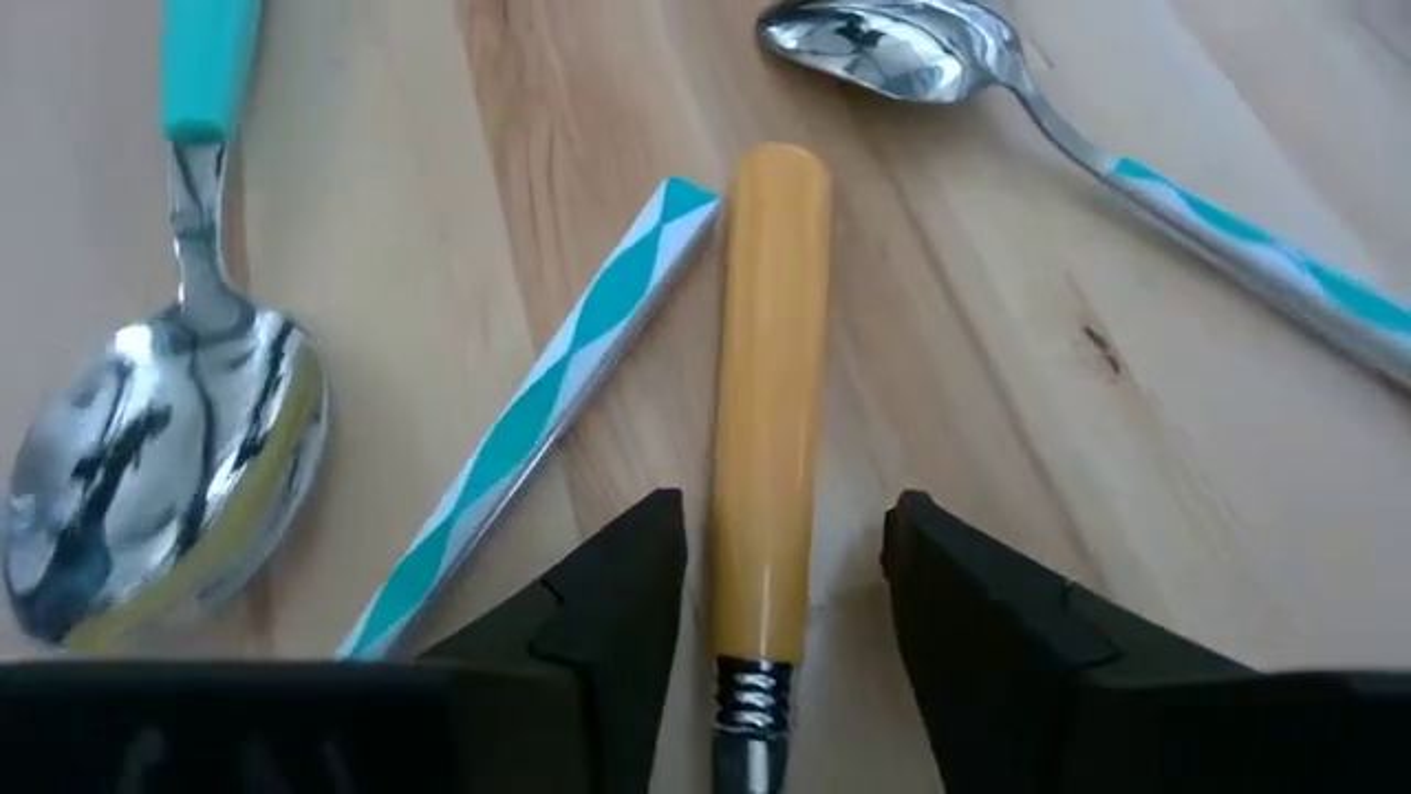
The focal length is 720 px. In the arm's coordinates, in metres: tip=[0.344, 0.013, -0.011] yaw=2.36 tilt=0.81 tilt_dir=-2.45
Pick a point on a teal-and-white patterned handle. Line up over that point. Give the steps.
Teal-and-white patterned handle: at (640, 272)
Spot straight below the gripper: (783, 524)
Offset right in the picture: about -0.024 m
Offset up in the picture: about 0.038 m
Picture right, in the arm's axes = (cos(yaw), sin(yaw)) = (cos(2.36), sin(2.36)) = (-0.710, 0.704)
Picture up, in the arm's axes = (-sin(yaw), cos(yaw)) = (-0.704, -0.710)
Move = offset right * picture right + offset up * picture up = -0.024 * (-0.710, 0.704) + 0.038 * (-0.704, -0.710) = (-0.010, -0.044) m
Target = tip + move = (0.344, 0.013) + (-0.010, -0.044) = (0.334, -0.031) m
Distance to move = sqrt((-0.010)^2 + (-0.044)^2) = 0.045 m
Lined up already (within 0.02 m)? 0.045 >= 0.02, so no
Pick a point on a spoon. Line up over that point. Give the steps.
Spoon: at (922, 51)
Spot straight below the gripper: (783, 524)
Offset right in the picture: about 0.026 m
Offset up in the picture: about 0.088 m
Picture right, in the arm's axes = (cos(yaw), sin(yaw)) = (cos(2.36), sin(2.36)) = (-0.710, 0.704)
Picture up, in the arm's axes = (-sin(yaw), cos(yaw)) = (-0.704, -0.710)
Move = offset right * picture right + offset up * picture up = 0.026 * (-0.710, 0.704) + 0.088 * (-0.704, -0.710) = (-0.080, -0.044) m
Target = tip + move = (0.344, 0.013) + (-0.080, -0.044) = (0.264, -0.031) m
Distance to move = sqrt((-0.080)^2 + (-0.044)^2) = 0.091 m
Lined up already (within 0.02 m)? 0.091 >= 0.02, so no
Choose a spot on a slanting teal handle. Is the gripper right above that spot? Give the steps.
Slanting teal handle: at (192, 40)
Spot straight below the gripper: (783, 524)
Offset right in the picture: about -0.102 m
Offset up in the picture: about 0.077 m
Picture right, in the arm's axes = (cos(yaw), sin(yaw)) = (cos(2.36), sin(2.36)) = (-0.710, 0.704)
Picture up, in the arm's axes = (-sin(yaw), cos(yaw)) = (-0.704, -0.710)
Move = offset right * picture right + offset up * picture up = -0.102 * (-0.710, 0.704) + 0.077 * (-0.704, -0.710) = (0.018, -0.126) m
Target = tip + move = (0.344, 0.013) + (0.018, -0.126) = (0.362, -0.113) m
Distance to move = sqrt(0.018^2 + (-0.126)^2) = 0.127 m
Lined up (within 0.02 m)? 0.127 >= 0.02, so no
